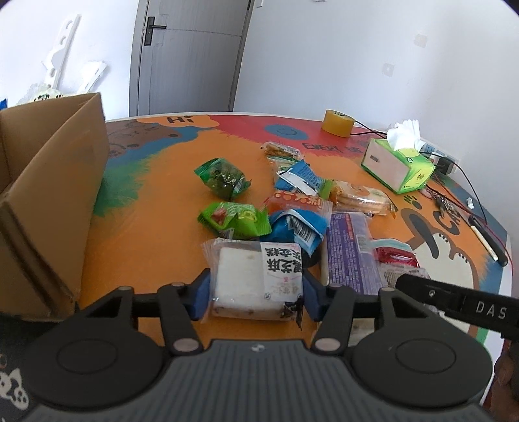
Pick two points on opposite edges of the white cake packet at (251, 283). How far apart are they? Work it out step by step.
Physical size: about 4.9 cm
Endpoints: (249, 319), (255, 241)
Size in the image = sqrt((255 - 249)^2 + (319 - 241)^2) = 78 px
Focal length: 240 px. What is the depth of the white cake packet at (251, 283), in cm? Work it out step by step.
Depth = focal length * physical size / size in the image = 240 * 4.9 / 78 = 15.1 cm
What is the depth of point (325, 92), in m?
1.02
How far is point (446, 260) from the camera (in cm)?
24.2
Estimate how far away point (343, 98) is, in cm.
94.7
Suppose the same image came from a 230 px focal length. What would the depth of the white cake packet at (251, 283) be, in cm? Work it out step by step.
Depth = focal length * physical size / size in the image = 230 * 4.9 / 78 = 14.4 cm
